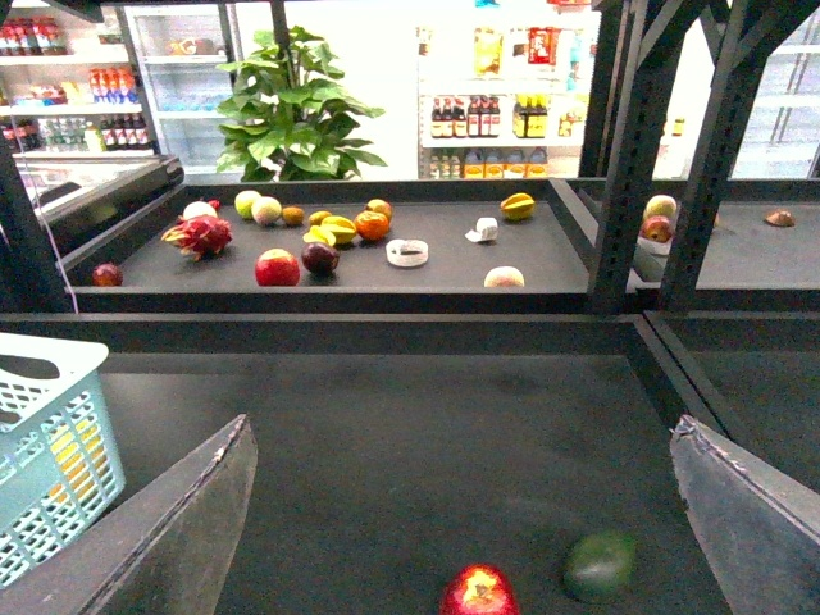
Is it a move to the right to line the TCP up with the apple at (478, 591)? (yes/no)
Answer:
Yes.
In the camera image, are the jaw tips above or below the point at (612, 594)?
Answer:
Above.
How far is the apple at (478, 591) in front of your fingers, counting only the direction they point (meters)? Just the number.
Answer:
0.190
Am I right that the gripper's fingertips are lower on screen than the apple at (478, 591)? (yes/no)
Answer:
No.
